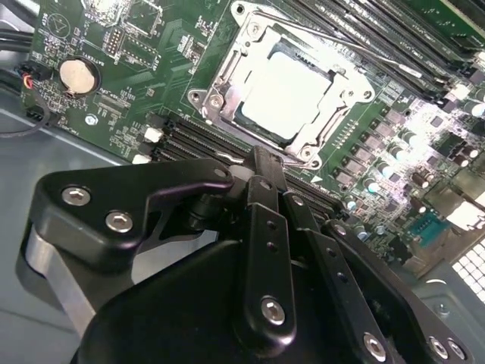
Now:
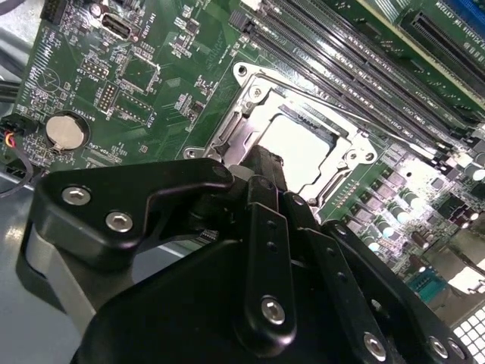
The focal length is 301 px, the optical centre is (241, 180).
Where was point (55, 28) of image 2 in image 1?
out of view
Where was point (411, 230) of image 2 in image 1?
[411, 171]
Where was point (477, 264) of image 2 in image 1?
[476, 199]
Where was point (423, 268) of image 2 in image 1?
[424, 208]
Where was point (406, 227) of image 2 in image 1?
[406, 168]
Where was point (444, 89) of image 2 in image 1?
[438, 15]
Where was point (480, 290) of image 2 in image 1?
[478, 225]
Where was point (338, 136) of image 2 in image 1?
[335, 73]
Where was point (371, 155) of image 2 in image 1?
[369, 93]
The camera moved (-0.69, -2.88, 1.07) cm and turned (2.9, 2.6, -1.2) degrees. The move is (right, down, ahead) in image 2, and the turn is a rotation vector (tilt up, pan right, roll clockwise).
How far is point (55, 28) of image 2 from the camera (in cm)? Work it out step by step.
In image 1: out of view, so can't triangulate
Depth ≈ 14.9 cm
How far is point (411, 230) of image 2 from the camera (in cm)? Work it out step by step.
In image 1: (411, 171)
Lens distortion: small
With the camera's turn undone = (411, 171) rotated by (-2.9, -2.6, 1.2) degrees = (393, 190)
Parallax in y = 190 − 230 = -40 px
Pixels from centre = 190 − 180 = 10 px
Depth = (focal length × move down − pixels from centre × move ahead) / parallax = (301 × (-2.88) − 10 × 1.07) / (-40) = (-866.88 − 10.7) / (-40) = -877.58 / (-40) = 21.9 cm
